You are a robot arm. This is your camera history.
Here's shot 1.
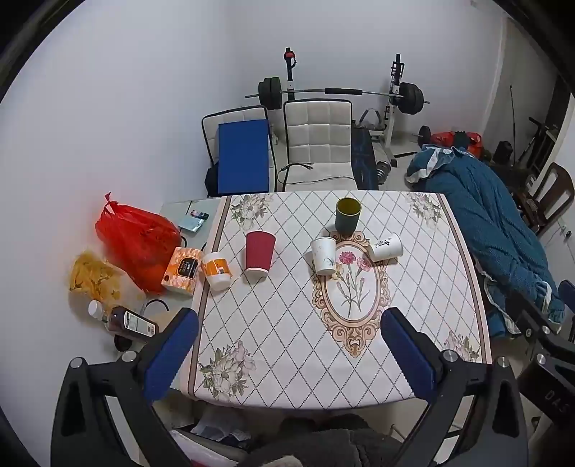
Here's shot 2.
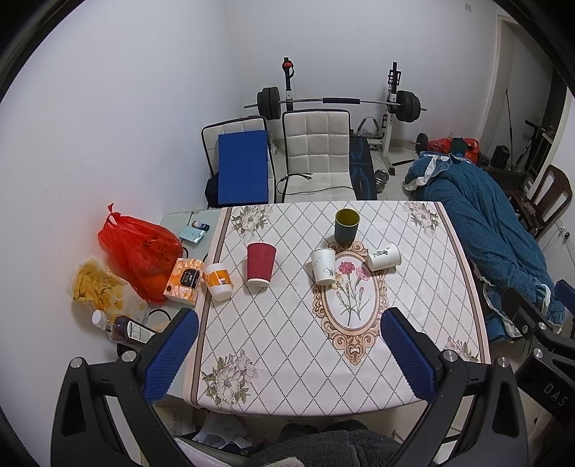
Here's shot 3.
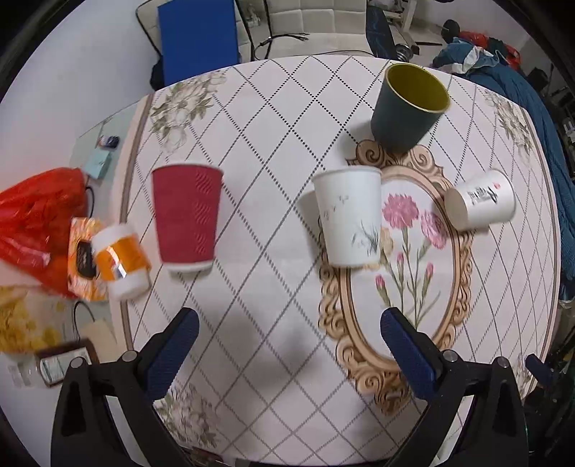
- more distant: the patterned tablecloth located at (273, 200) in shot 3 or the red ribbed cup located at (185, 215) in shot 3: patterned tablecloth
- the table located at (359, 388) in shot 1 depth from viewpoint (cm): 44.1
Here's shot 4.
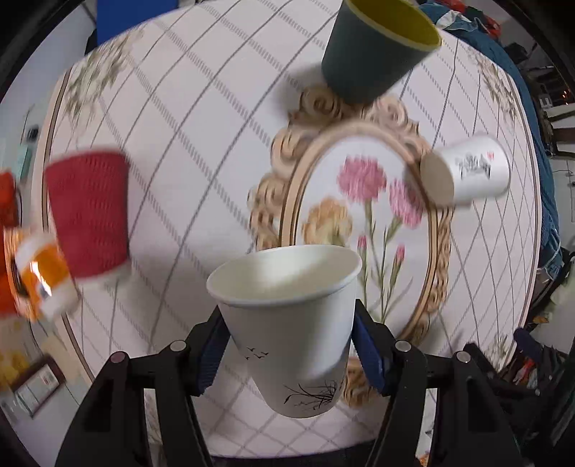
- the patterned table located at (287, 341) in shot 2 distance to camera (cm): 55.1
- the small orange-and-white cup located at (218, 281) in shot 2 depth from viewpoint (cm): 59.9
